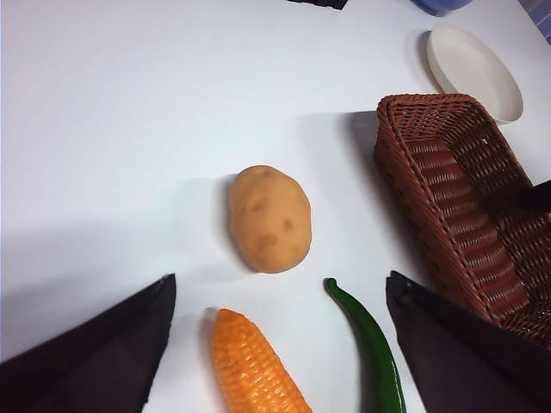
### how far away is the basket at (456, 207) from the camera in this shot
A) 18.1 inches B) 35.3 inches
A

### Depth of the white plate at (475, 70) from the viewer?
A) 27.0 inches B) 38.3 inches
A

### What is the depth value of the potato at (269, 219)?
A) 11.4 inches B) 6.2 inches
A

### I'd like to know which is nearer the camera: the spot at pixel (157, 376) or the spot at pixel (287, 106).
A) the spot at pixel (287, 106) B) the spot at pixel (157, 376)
B

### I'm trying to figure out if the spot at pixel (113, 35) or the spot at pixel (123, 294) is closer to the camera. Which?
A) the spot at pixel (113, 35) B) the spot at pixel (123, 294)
B

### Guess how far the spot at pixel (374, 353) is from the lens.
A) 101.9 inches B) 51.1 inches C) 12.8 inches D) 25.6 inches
C

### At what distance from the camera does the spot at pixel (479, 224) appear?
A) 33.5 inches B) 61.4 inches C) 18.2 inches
C

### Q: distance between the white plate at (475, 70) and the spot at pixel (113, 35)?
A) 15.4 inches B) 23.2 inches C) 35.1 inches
B

